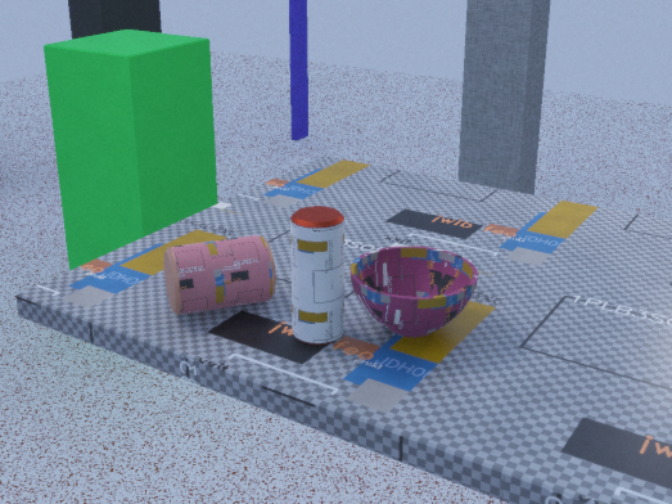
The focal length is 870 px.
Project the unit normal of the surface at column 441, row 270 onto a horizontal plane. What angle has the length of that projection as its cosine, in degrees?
22
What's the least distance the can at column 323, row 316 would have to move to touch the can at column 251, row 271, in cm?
4
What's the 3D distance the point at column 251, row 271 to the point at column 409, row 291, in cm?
17
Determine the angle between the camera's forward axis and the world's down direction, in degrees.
67
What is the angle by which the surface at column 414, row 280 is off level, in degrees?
55
